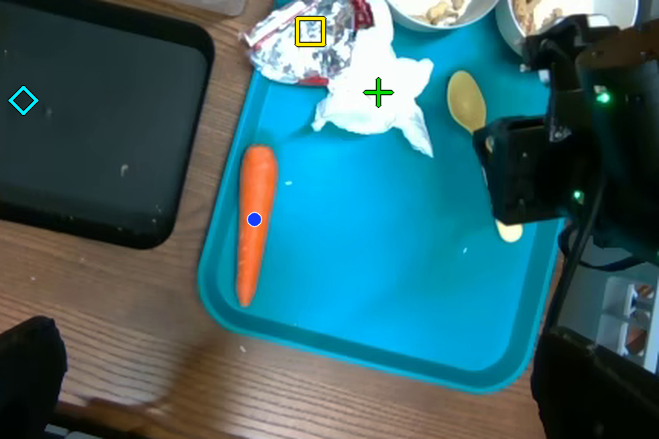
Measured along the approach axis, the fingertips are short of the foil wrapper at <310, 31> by 0.349 m.
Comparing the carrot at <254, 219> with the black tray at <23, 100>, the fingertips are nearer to the carrot.
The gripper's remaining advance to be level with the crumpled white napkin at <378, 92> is 0.337 m.
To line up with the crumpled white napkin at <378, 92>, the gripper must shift right.
